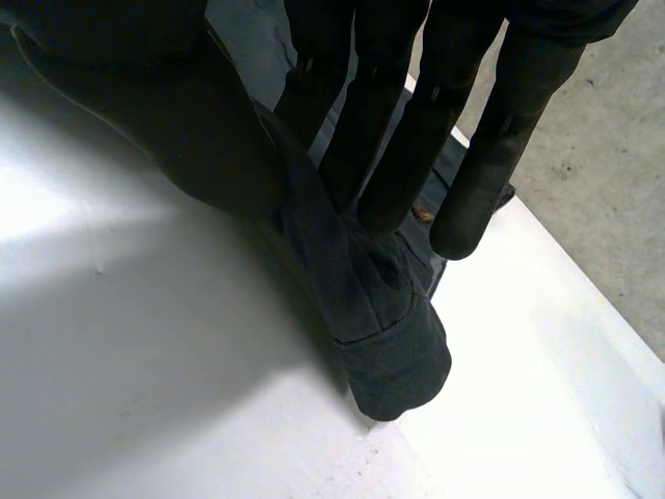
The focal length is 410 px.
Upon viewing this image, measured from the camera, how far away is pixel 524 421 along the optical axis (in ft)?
0.783

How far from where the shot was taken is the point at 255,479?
0.124 meters

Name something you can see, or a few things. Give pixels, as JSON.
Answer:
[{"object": "cloth", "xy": [391, 343]}]

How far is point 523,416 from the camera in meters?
0.242

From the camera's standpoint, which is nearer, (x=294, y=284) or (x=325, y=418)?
(x=325, y=418)

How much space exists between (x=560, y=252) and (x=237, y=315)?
570mm

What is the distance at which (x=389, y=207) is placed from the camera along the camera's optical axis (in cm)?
12.6

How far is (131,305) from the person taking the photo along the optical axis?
13.4 cm

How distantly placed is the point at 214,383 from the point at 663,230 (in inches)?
25.02

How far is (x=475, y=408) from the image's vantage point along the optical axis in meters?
0.217

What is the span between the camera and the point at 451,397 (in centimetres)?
21.0

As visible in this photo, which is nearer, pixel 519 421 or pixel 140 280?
pixel 140 280

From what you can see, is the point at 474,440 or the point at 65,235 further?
the point at 474,440

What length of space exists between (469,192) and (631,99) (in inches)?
22.58

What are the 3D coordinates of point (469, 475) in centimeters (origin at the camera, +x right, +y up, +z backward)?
(6.3, -10.3, -18.3)

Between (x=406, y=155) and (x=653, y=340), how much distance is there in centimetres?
64.4

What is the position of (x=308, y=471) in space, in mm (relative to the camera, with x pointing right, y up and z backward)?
(-7, -75, -136)

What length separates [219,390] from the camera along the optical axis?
0.441 feet
